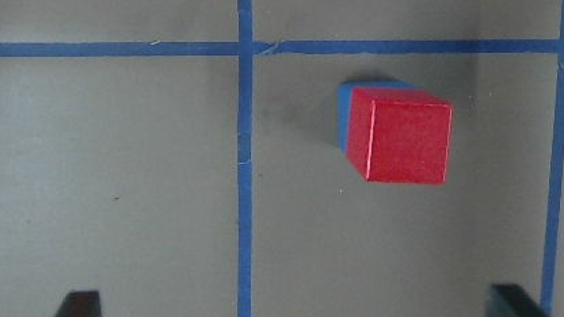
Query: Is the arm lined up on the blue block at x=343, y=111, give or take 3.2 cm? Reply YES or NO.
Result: NO.
